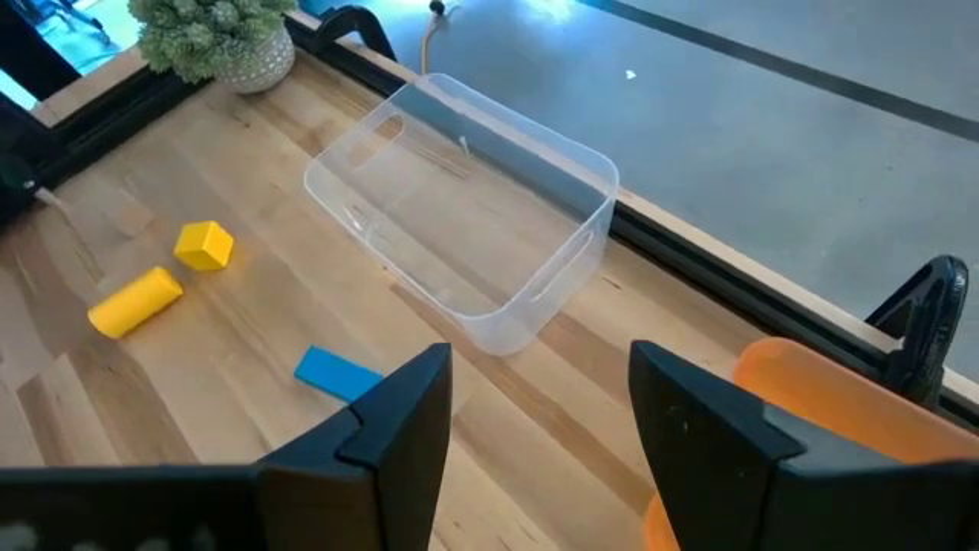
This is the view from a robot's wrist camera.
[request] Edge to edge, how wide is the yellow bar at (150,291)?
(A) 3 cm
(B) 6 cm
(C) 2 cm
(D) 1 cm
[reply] A
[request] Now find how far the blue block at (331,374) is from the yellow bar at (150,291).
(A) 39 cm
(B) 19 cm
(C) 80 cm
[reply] B
